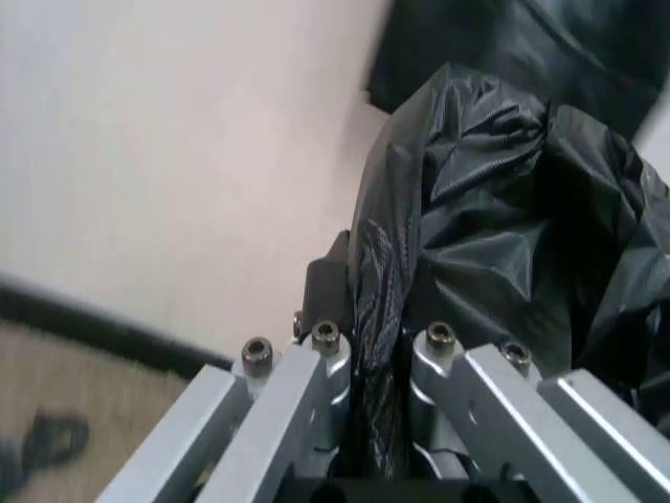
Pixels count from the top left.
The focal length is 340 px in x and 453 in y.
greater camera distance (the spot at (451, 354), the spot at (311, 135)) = spot at (311, 135)
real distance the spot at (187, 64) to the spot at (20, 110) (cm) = 19.8
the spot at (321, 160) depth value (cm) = 42.3
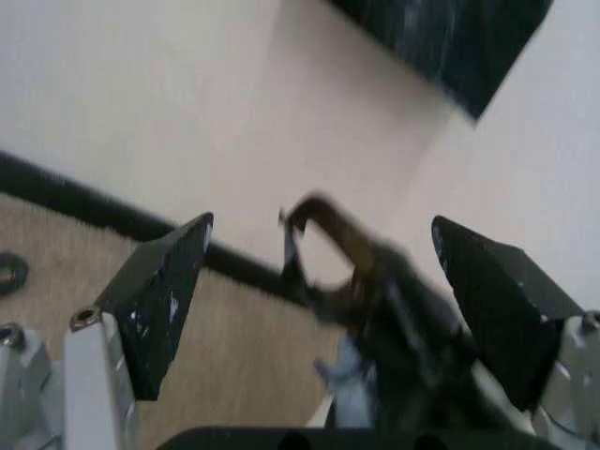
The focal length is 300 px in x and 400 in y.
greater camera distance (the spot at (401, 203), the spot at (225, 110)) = spot at (401, 203)
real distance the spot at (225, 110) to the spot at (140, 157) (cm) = 14.6
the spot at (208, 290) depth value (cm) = 55.6
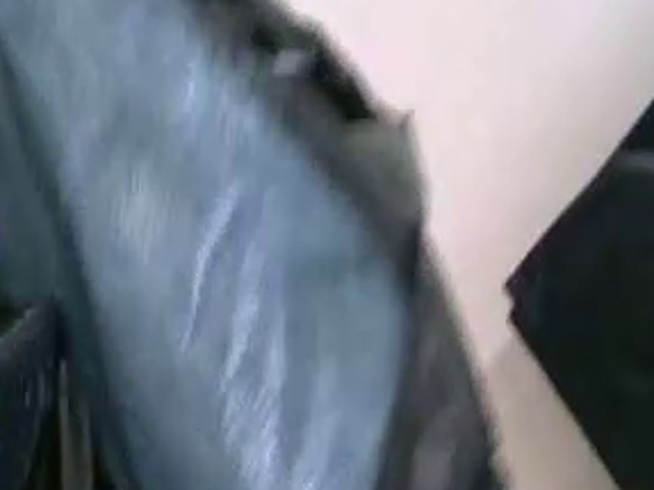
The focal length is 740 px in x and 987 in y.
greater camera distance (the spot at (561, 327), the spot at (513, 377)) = spot at (513, 377)
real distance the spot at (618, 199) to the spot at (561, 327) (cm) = 5.4
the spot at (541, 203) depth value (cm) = 44.1
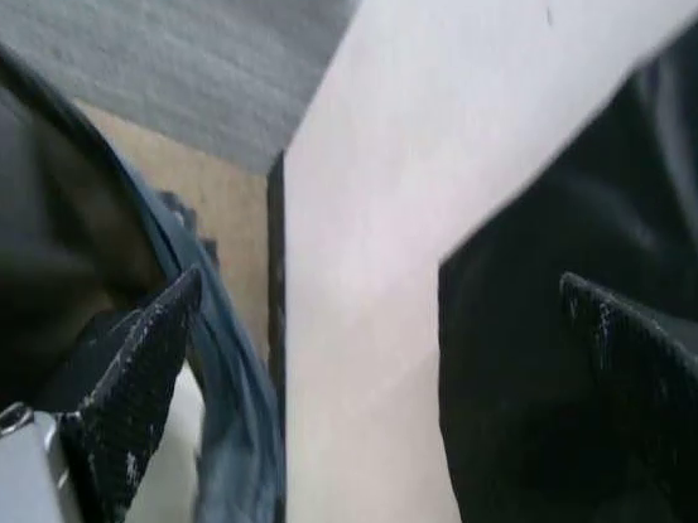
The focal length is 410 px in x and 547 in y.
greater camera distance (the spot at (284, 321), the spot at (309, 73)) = spot at (309, 73)
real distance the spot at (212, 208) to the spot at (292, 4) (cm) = 58.8
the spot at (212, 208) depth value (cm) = 67.7
